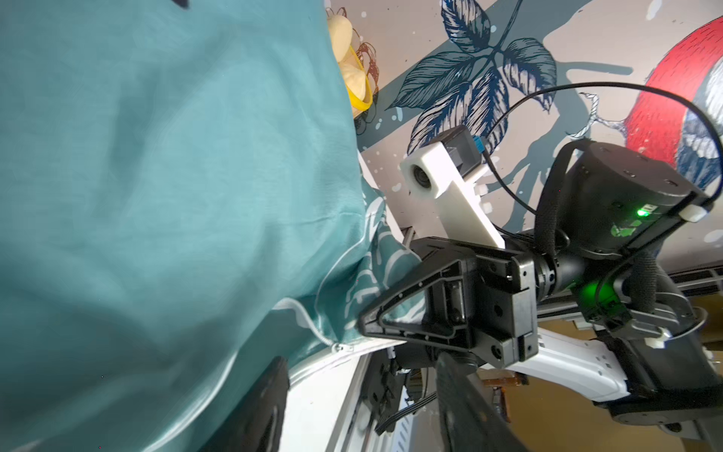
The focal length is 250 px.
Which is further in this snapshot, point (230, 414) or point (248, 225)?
point (248, 225)

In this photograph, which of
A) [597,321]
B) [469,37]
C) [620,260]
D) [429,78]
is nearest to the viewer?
[620,260]

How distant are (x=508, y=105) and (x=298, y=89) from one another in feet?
1.60

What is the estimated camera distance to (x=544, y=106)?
46.0cm

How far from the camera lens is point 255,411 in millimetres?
67

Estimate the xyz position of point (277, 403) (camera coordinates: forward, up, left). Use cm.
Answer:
(8.1, -5.5, 2.6)

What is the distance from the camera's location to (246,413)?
6.6 centimetres

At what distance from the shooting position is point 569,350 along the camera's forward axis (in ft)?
1.08

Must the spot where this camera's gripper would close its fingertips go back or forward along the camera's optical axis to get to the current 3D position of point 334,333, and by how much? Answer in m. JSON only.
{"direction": "forward", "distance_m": 0.066}

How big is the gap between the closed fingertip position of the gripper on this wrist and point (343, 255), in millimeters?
79

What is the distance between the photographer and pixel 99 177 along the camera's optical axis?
0.07m

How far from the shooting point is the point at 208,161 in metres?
0.09

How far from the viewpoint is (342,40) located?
442mm

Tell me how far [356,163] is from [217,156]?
0.09 metres

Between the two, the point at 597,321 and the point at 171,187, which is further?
the point at 597,321

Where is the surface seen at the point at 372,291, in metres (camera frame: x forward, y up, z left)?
(0.171, -0.044, -0.009)

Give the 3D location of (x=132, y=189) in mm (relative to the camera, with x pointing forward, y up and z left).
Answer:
(75, 9, 68)

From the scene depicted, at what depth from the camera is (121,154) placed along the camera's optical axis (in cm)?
7.4

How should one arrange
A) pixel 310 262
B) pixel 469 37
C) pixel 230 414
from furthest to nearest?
1. pixel 469 37
2. pixel 310 262
3. pixel 230 414

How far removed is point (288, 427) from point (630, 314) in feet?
0.94

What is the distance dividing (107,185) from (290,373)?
0.12 meters

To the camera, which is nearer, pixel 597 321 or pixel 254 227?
pixel 254 227

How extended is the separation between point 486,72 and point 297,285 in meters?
0.52

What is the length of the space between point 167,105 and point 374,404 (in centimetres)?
34.3

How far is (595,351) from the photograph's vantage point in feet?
1.09

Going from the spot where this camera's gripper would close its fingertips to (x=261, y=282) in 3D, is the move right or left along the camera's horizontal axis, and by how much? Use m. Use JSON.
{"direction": "left", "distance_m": 0.045}

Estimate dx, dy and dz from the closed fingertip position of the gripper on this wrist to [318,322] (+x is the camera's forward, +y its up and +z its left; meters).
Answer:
(0.065, -0.009, 0.026)
